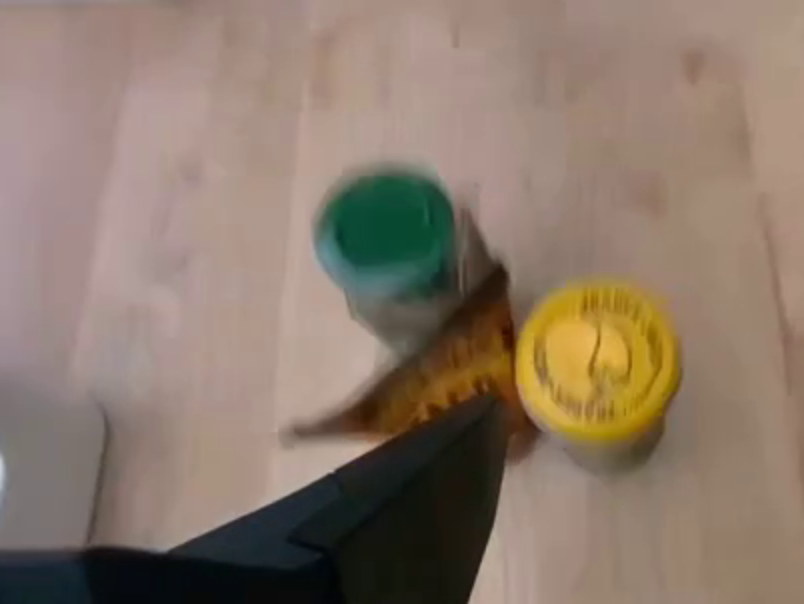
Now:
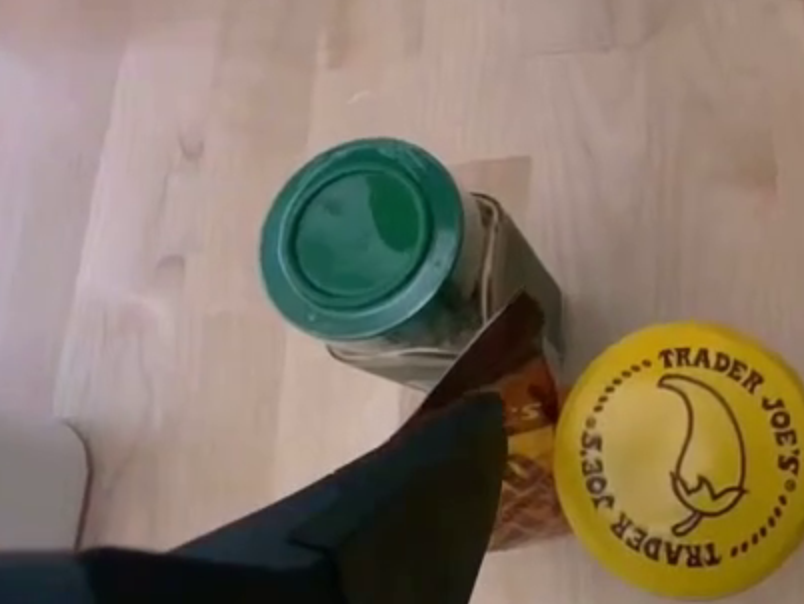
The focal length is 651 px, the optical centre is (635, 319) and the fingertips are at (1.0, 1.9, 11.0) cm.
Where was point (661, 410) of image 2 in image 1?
[581, 333]
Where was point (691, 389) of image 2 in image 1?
[599, 321]
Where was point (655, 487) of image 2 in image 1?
[577, 375]
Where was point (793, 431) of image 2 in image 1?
[659, 344]
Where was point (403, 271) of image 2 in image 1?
[413, 252]
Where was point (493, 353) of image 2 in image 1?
[470, 307]
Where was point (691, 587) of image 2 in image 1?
[599, 432]
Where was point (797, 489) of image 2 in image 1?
[660, 375]
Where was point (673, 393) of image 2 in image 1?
[588, 323]
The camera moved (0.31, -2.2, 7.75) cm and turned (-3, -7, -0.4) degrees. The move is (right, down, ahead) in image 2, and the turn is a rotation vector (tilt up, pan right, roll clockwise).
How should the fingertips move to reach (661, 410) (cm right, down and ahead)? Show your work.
Match in image 1: (581, 333)
Lens distortion: small
Without the rotation = (581, 333) rotated by (3, 7, 0.4) degrees = (661, 299)
Disparity in y = 299 - 410 = -111 px
Pixels from centre = 299 - 319 = -20 px
Depth = (focal length * move down - pixels from centre * move ahead) / disparity = (651 * (-2.2) - (-20) * 7.75) / (-111) = (-1432.2 - (-155)) / (-111) = -1277.2 / (-111) = 11.5 cm
Right of the camera = (x - centre x) * depth / focal length = (661 - 635) * 11.5 / 651 = 0.5 cm
Down from the camera = (y - centre y) * depth / focal length = (410 - 319) * 11.5 / 651 = 1.6 cm
From the fingertips = (right, down, depth) - fingertips = (0.5, 1.6, 11.5) - (1.0, 1.9, 11.0) = (-0.5, -0.3, 0.5) cm
Between the fingers? maybe
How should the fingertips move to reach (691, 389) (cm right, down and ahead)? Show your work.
Match in image 1: (599, 321)
Lens distortion: small
Without the rotation = (599, 321) rotated by (3, 7, 0.4) degrees = (679, 287)
Disparity in y = 287 - 389 = -102 px
Pixels from centre = 287 - 319 = -32 px
Depth = (focal length * move down - pixels from centre * move ahead) / disparity = (651 * (-2.2) - (-32) * 7.75) / (-102) = (-1432.2 - (-248)) / (-102) = -1184.2 / (-102) = 11.6 cm
Right of the camera = (x - centre x) * depth / focal length = (691 - 635) * 11.6 / 651 = 1.0 cm
Down from the camera = (y - centre y) * depth / focal length = (389 - 319) * 11.6 / 651 = 1.2 cm
From the fingertips = (right, down, depth) - fingertips = (1.0, 1.2, 11.6) - (1.0, 1.9, 11.0) = (0.0, -0.7, 0.6) cm
Between the fingers? maybe
